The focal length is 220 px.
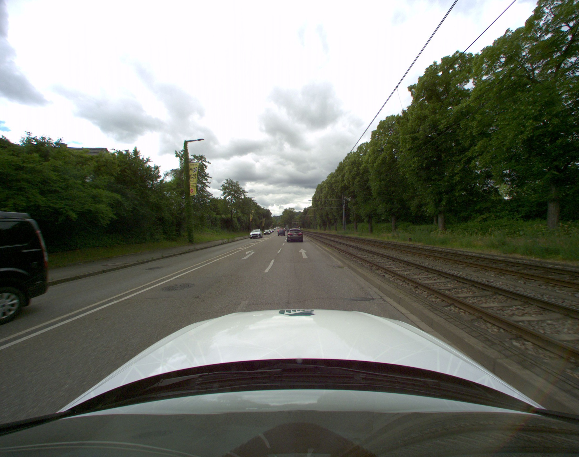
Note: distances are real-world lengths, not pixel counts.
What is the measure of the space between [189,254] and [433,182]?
64.9ft

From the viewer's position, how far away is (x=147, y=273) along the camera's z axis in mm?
8428

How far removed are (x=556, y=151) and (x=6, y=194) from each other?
2301cm

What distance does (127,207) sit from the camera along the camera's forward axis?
15063 millimetres

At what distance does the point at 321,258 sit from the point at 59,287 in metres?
9.03

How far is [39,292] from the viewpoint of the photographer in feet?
14.9

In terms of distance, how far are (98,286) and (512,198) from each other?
76.3 feet

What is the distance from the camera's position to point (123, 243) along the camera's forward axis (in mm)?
15740

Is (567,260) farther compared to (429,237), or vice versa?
(429,237)

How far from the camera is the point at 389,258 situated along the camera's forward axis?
35.9 ft

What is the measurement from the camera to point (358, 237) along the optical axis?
2829cm

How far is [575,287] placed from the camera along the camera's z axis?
17.2ft

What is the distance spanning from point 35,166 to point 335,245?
18.9 meters

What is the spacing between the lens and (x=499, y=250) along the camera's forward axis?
33.8ft

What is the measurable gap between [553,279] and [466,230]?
12.6 metres

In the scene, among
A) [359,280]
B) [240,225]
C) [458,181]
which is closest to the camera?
[359,280]

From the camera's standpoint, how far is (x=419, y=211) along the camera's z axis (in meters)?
23.8

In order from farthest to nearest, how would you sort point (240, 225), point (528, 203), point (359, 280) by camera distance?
point (240, 225), point (528, 203), point (359, 280)

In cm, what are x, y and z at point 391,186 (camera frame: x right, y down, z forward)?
(1192, -487, 2625)

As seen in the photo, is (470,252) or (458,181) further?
(458,181)

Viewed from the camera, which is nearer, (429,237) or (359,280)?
(359,280)

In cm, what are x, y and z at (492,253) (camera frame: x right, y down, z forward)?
(931, 123, 1013)

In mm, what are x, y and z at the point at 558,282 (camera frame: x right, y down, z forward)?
(6870, 1412, 5625)
